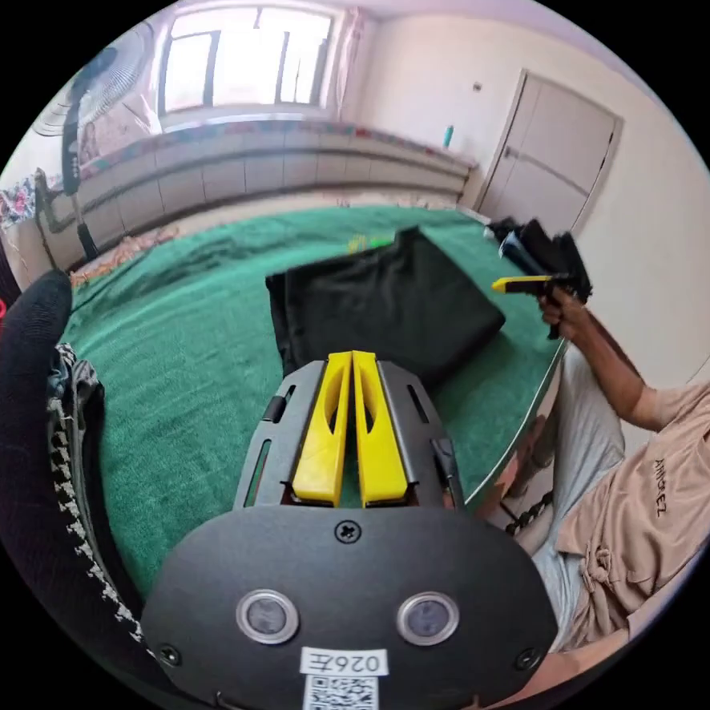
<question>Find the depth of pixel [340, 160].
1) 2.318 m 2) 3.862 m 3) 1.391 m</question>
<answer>3) 1.391 m</answer>
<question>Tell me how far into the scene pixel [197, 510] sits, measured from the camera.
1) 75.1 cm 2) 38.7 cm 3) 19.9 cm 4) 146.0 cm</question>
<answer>3) 19.9 cm</answer>
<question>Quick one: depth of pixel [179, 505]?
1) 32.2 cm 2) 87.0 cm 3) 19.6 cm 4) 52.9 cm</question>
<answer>3) 19.6 cm</answer>
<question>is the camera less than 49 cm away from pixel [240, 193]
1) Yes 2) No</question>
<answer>2) No</answer>
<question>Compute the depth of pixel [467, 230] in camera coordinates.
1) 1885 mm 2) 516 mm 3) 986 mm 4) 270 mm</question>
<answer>3) 986 mm</answer>
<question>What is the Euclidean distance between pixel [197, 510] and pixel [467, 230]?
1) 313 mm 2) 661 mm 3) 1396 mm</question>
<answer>3) 1396 mm</answer>
